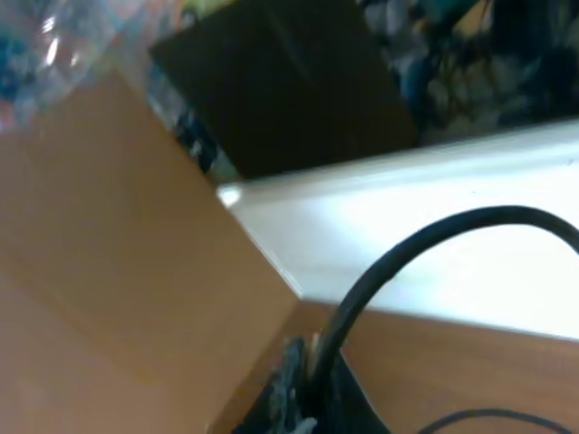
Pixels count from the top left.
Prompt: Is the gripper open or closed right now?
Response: I can't tell, because only a blurry dark part shows at the bottom edge.

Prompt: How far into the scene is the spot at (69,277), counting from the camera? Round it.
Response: 79 cm

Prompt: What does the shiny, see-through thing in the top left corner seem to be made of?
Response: Probably clear plastic

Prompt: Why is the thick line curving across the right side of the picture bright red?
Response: It isn't red; the thick curving line is black.

